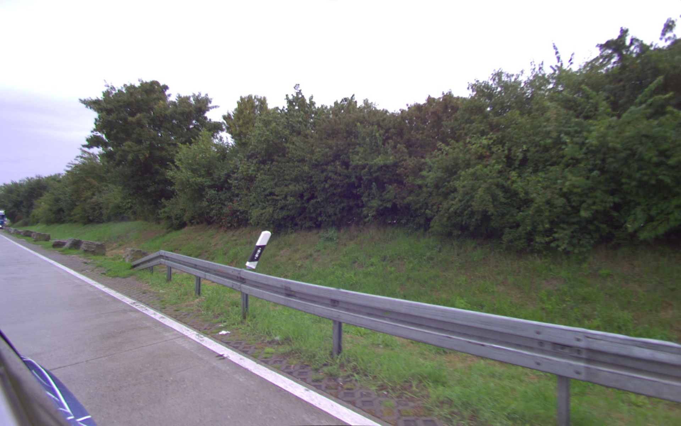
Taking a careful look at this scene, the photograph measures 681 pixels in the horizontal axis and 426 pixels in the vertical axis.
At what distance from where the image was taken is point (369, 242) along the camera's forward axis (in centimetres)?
871

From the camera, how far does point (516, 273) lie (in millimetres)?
5769

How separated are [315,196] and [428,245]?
468cm

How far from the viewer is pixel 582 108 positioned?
19.6ft

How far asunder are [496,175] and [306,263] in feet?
15.7

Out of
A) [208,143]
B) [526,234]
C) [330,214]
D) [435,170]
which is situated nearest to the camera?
[526,234]

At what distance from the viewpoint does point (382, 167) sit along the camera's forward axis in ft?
30.0

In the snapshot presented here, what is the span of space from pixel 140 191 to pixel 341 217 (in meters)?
16.1

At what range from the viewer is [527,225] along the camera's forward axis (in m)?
6.63

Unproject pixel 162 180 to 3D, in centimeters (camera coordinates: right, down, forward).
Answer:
(-965, -171, 1983)

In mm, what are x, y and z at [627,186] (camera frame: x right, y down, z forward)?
(4445, -378, 5376)

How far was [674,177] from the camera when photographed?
16.5 feet

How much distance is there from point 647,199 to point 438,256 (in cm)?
328

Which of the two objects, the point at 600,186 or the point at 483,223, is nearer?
the point at 600,186

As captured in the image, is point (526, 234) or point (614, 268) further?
point (526, 234)

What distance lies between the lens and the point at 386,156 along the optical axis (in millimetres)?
8413

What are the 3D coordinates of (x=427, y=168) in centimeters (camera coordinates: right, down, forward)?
(212, -97, 812)

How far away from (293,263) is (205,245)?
6.15m

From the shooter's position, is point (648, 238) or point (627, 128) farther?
point (648, 238)

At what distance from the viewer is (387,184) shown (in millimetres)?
10422

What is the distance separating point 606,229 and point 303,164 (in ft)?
24.6

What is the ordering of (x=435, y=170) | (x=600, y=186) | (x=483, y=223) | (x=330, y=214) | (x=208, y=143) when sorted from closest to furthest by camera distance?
(x=600, y=186)
(x=483, y=223)
(x=435, y=170)
(x=330, y=214)
(x=208, y=143)

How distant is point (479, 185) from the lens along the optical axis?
612 centimetres
